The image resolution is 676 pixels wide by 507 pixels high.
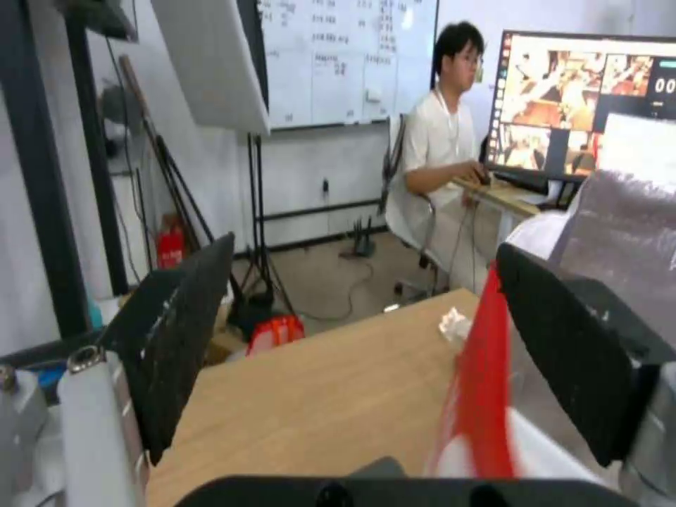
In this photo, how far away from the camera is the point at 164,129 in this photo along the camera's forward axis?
2.439m

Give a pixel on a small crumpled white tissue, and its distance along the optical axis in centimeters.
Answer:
(453, 326), 66.5 centimeters

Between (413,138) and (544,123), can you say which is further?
(413,138)

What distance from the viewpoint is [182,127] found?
2.482 m

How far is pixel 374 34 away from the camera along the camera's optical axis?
2732 mm

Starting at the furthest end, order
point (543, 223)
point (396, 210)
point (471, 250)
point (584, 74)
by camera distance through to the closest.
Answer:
point (396, 210)
point (471, 250)
point (584, 74)
point (543, 223)

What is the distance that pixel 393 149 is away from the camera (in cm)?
207.0

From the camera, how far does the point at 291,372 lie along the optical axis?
0.578m

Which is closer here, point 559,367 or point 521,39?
point 559,367

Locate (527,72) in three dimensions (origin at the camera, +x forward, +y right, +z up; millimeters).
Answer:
(1207, 682, 481)

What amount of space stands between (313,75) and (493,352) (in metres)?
2.675

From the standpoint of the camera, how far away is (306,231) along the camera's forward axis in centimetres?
309.7

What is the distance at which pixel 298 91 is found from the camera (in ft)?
8.500

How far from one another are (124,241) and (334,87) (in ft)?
5.902

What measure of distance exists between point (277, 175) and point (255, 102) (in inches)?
56.97

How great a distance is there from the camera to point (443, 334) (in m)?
0.667

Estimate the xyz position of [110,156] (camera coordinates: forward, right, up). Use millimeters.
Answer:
(1535, -1015, 326)

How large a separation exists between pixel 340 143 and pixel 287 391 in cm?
264.9
